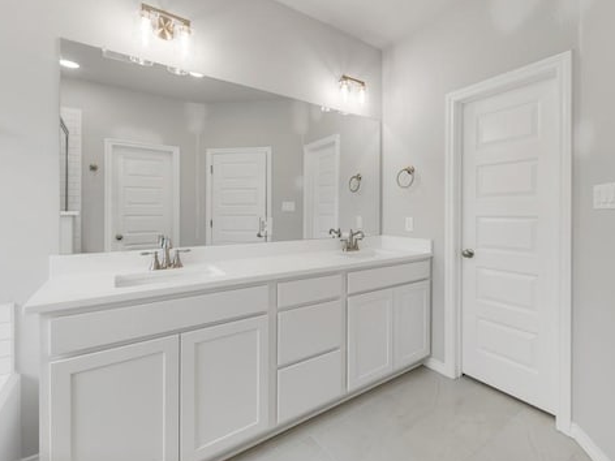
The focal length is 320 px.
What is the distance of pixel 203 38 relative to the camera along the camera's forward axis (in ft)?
6.64

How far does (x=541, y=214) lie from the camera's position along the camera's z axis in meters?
1.77

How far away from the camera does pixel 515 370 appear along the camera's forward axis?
6.44ft

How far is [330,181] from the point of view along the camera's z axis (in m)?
2.54

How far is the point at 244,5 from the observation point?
7.03 feet

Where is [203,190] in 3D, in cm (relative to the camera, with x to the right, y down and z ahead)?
(-64, -26, 212)

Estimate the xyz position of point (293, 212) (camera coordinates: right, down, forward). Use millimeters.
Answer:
(-83, -132, 2388)

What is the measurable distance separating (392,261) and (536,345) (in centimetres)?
100

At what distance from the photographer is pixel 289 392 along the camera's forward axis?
1.74 m

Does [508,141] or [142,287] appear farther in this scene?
[508,141]

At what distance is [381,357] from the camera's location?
212cm

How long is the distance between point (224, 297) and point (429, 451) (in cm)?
129

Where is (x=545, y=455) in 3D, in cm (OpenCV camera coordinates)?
(119, 112, 151)

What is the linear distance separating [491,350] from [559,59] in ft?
5.98

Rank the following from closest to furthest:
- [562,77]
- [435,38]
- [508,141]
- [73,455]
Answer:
[73,455] < [562,77] < [508,141] < [435,38]

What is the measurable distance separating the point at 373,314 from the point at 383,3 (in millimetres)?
2154

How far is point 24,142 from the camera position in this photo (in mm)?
1616

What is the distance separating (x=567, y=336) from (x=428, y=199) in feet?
4.01

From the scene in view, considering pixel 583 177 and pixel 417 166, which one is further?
pixel 417 166

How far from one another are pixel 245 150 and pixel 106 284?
3.77ft

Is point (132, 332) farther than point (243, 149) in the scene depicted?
No

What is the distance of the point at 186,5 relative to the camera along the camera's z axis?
1961mm

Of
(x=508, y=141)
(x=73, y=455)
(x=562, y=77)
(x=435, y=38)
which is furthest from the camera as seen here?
(x=435, y=38)
